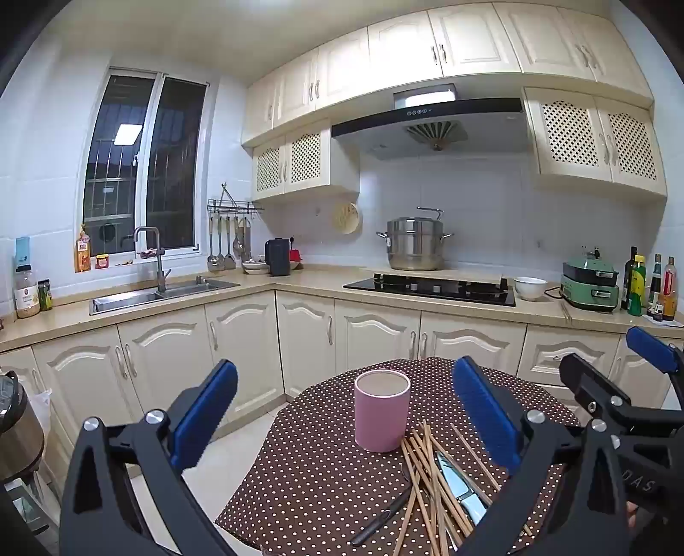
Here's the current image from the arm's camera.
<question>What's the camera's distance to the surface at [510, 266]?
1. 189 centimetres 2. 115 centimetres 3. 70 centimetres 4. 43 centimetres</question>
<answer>2</answer>
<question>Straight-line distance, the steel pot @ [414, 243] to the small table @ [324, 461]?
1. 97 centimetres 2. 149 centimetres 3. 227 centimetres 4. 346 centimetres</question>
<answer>1</answer>
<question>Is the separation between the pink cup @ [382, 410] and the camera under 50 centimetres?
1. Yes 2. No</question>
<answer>1</answer>
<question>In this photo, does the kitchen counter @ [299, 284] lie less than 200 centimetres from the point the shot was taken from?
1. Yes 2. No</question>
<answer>1</answer>
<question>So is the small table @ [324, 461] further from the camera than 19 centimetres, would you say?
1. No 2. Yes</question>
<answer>2</answer>
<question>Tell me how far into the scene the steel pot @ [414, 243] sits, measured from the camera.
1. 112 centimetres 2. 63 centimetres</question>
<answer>1</answer>
